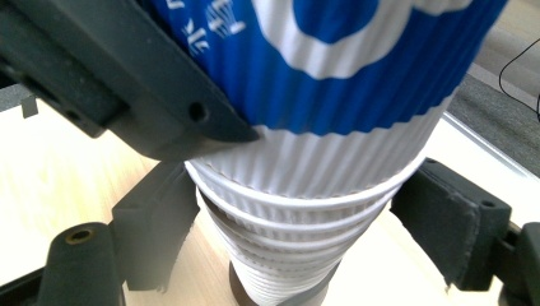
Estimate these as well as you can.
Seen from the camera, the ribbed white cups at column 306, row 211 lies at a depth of 60mm.
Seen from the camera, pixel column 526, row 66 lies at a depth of 1324mm.
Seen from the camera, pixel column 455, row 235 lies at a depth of 71mm.
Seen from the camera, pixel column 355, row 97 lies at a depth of 40mm.
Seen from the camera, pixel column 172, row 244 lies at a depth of 78mm.
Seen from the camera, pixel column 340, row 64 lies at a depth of 35mm.
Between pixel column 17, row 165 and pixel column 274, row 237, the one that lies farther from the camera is pixel column 17, row 165.
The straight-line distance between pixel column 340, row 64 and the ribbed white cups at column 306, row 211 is 34mm.
